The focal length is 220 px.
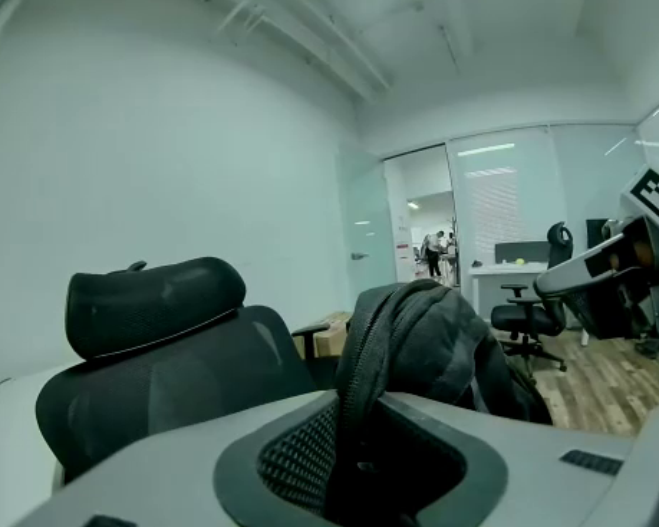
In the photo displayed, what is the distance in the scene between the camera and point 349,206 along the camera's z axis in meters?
2.76

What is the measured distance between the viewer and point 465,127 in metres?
2.44

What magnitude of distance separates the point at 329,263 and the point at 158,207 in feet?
5.50

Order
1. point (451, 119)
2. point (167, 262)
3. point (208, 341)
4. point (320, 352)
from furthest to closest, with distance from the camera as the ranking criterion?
point (451, 119) → point (320, 352) → point (167, 262) → point (208, 341)

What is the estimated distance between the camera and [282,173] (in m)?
1.99

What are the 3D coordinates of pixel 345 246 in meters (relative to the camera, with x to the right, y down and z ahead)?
(0.192, -0.215, 2.659)

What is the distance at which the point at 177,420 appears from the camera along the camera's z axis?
233 mm

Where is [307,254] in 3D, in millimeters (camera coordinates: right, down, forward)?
(-216, -88, 2171)

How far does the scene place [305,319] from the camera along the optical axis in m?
2.06

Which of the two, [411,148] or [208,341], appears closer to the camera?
[208,341]

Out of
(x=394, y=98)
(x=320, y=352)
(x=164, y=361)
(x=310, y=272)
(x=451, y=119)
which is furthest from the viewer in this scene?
(x=394, y=98)

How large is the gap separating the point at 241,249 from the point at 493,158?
10.281 feet

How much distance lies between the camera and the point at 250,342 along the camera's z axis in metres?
0.45

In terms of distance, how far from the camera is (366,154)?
3.04 m

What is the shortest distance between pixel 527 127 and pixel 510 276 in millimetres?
2035

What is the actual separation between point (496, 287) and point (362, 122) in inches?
127.20

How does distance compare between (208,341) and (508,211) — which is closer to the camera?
(208,341)

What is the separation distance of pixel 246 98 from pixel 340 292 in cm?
220.3

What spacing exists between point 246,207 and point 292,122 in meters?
1.18

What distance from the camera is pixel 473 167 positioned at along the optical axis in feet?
8.03

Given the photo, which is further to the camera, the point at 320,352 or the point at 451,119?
the point at 451,119

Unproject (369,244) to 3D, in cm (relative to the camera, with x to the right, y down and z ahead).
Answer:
(54.8, -26.3, 294.1)

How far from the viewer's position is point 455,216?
2.62 m
